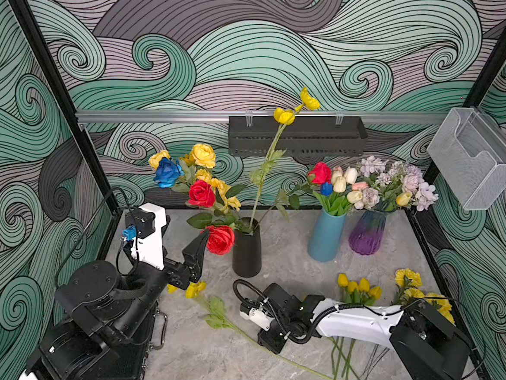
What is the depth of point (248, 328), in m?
0.920
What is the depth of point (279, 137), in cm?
81.7
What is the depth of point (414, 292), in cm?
94.1
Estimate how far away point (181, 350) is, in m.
0.882
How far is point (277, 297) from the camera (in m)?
0.706
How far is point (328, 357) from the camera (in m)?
0.865
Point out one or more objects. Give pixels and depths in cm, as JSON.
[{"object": "pink lilac flower bunch", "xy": [391, 183], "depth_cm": 90.6}, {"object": "black corner frame post", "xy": [425, 183], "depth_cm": 87.5}, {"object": "black left corner post", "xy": [93, 163], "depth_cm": 108.7}]
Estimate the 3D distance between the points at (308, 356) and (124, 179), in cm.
88.7
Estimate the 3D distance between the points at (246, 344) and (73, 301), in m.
0.619
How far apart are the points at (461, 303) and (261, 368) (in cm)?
67.8
